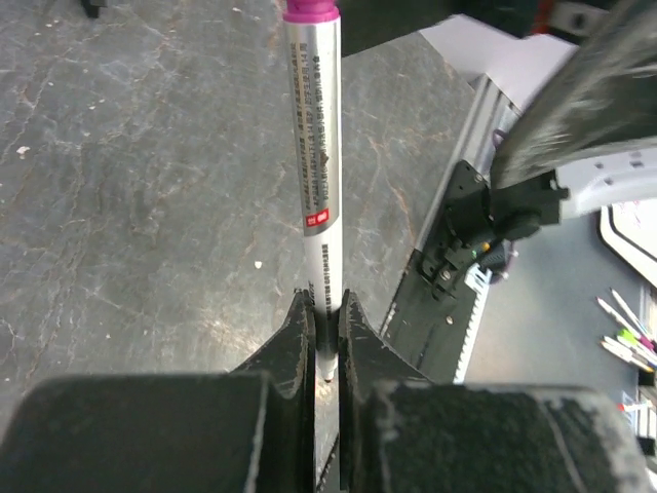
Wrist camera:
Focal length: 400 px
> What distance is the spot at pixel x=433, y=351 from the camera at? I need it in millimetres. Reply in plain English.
I'd estimate 463mm.
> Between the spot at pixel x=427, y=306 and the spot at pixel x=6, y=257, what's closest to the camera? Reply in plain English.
Should be the spot at pixel x=6, y=257.
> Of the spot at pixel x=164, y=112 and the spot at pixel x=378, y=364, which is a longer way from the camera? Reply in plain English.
I'd go with the spot at pixel x=164, y=112.
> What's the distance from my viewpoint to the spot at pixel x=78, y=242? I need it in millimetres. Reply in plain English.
Around 307mm.
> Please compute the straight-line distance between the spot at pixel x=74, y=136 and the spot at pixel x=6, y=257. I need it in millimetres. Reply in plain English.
Best guess: 109mm.
